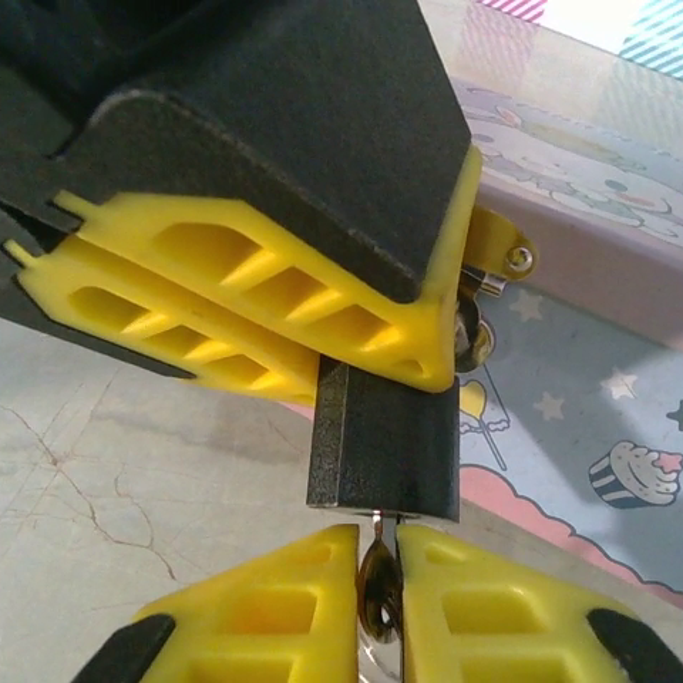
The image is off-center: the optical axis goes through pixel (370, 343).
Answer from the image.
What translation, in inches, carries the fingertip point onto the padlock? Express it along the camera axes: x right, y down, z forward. (0.0, -0.8, -0.2)
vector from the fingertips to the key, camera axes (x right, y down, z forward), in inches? (0.0, 0.1, -0.2)
